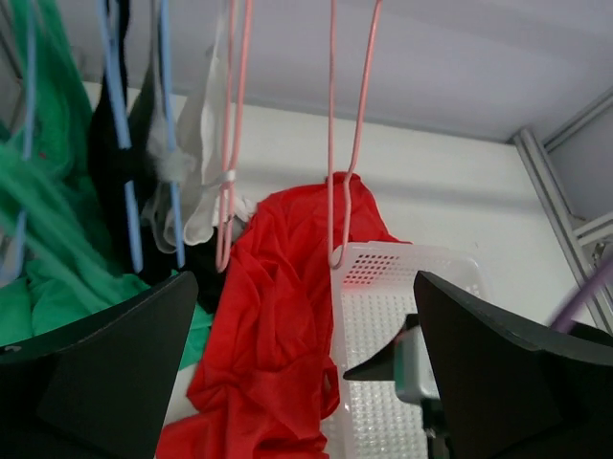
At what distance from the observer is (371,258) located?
56.5cm

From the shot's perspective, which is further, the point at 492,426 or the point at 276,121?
the point at 276,121

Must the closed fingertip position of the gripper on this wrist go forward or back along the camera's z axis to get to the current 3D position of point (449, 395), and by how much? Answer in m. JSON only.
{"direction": "back", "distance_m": 0.036}

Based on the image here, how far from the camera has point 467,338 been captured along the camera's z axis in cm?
10.1

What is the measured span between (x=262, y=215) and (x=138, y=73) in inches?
15.45

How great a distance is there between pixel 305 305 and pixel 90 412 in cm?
49.0

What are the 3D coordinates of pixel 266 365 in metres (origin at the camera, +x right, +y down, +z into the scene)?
(-0.058, 0.178, 0.513)

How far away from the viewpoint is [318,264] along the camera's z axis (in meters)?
0.597

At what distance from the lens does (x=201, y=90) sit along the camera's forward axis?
0.441 metres

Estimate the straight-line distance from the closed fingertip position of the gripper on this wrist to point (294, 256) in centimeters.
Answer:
45.4

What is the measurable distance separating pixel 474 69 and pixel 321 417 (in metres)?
0.722

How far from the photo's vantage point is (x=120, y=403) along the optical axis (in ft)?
0.296

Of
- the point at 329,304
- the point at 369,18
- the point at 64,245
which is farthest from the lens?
the point at 369,18

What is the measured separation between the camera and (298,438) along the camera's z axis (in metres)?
0.464

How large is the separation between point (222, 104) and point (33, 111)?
186 millimetres

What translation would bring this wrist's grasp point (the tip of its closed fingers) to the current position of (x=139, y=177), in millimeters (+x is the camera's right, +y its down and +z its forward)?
(-117, -58, 112)

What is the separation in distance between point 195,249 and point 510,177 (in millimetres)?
758

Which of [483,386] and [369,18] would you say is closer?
[483,386]

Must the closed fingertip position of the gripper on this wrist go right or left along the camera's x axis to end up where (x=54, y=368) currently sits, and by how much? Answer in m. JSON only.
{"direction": "left", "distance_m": 0.044}

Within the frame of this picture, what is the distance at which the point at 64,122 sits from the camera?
397 mm

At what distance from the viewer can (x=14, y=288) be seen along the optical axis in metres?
0.445

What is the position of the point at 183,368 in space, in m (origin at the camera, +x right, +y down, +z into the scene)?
(-0.169, 0.180, 0.505)

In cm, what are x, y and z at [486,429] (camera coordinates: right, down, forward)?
(4.3, 4.7, 9.1)

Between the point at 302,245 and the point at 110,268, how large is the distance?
0.294 metres

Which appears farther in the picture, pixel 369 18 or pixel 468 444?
pixel 369 18

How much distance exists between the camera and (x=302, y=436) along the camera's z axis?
0.460 meters

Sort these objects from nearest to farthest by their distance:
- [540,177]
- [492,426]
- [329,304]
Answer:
[492,426], [329,304], [540,177]
